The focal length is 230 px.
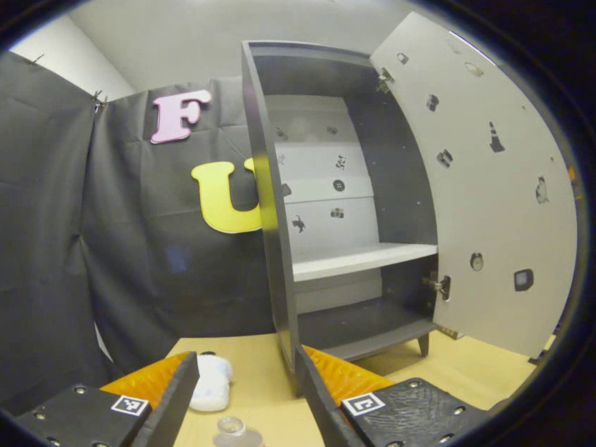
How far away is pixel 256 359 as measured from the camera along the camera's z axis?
1.841 feet

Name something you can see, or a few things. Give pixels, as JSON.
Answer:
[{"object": "stickers", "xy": [495, 140]}, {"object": "cabinet door", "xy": [492, 213]}]

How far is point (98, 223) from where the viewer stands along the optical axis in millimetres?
644

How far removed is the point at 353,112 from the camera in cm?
72.1

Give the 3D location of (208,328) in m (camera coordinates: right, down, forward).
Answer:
(-0.326, 0.461, 0.735)

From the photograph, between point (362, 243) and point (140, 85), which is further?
point (140, 85)

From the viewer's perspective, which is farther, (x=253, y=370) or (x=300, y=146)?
(x=300, y=146)

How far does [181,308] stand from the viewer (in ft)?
2.34

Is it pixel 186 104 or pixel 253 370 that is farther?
pixel 186 104

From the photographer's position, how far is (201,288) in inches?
29.25

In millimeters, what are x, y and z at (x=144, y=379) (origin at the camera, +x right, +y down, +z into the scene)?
(-78, 99, 73)

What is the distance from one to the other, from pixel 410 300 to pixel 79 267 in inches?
45.23

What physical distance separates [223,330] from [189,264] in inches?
12.92

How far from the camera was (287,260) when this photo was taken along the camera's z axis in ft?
1.19

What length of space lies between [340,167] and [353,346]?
0.59m

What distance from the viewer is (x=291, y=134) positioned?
69.9 cm

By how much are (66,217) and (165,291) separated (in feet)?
1.76

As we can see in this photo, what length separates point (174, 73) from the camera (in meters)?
1.65
